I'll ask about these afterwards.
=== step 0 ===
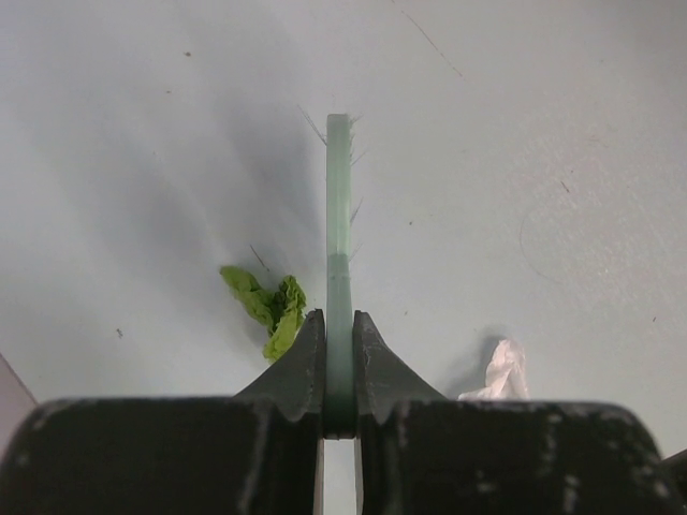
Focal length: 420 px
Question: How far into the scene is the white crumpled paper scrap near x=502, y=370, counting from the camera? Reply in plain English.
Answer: The white crumpled paper scrap near x=502, y=370 sits about 0.326 m away.

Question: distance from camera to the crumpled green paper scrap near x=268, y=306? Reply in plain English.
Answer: 0.326 m from the camera.

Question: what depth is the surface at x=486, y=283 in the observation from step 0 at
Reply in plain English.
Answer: 0.326 m or so.

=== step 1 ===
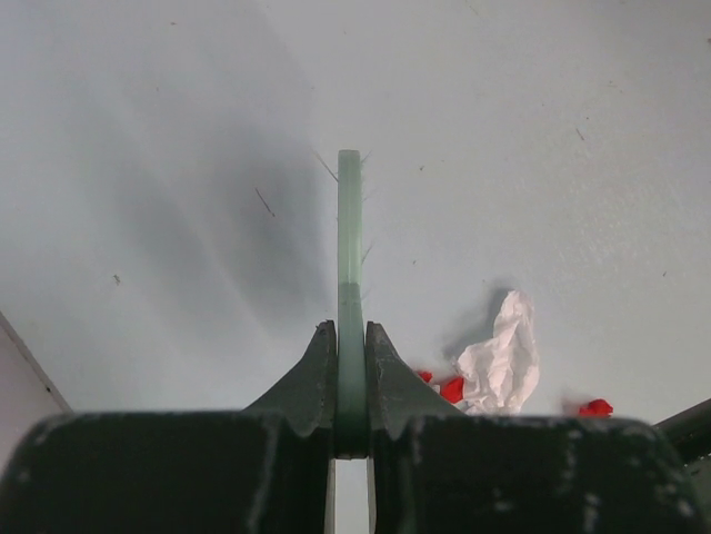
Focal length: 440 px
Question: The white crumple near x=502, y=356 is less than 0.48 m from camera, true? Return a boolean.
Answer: true

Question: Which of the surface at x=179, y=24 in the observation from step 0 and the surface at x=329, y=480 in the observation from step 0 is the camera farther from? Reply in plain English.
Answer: The surface at x=179, y=24 in the observation from step 0 is further away.

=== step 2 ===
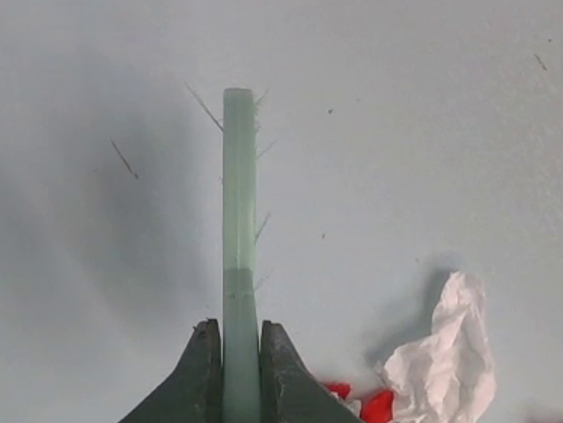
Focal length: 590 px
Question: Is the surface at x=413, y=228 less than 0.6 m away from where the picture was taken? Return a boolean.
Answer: true

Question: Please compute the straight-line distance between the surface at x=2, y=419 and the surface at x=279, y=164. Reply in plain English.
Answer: Roughly 0.241 m.

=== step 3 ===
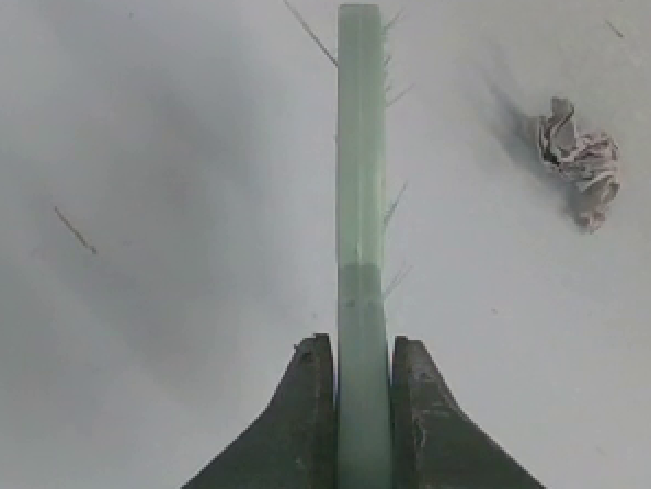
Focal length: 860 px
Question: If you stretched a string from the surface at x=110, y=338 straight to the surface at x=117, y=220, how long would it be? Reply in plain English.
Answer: ~0.051 m

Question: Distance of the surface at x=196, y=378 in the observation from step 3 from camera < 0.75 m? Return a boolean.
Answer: true

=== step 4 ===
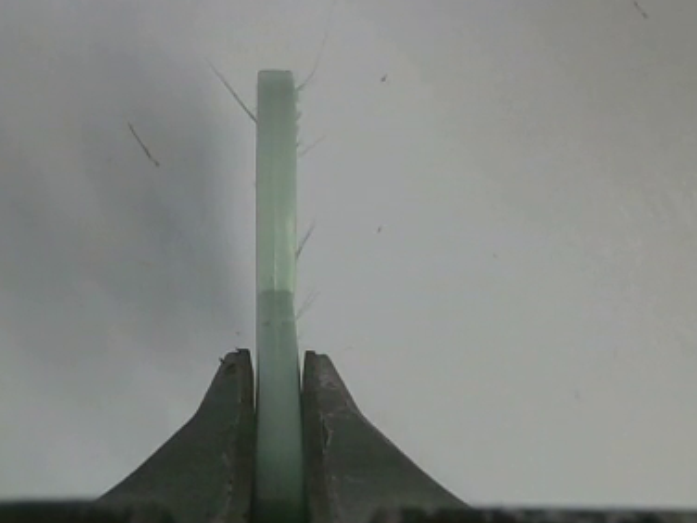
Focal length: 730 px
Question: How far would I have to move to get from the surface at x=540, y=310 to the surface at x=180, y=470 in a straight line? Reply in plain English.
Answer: Somewhere around 0.294 m.

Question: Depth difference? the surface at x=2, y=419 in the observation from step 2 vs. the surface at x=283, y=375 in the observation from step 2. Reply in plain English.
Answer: The gap is 0.261 m.

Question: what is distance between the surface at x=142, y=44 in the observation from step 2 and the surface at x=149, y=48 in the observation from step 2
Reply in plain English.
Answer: 0.005 m or so.

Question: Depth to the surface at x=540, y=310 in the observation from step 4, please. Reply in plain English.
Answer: It's roughly 0.355 m from the lens.

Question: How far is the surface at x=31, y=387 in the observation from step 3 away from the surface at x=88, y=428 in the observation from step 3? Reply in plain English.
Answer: Roughly 0.030 m.

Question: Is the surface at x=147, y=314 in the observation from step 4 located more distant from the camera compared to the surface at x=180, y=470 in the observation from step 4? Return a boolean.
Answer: true

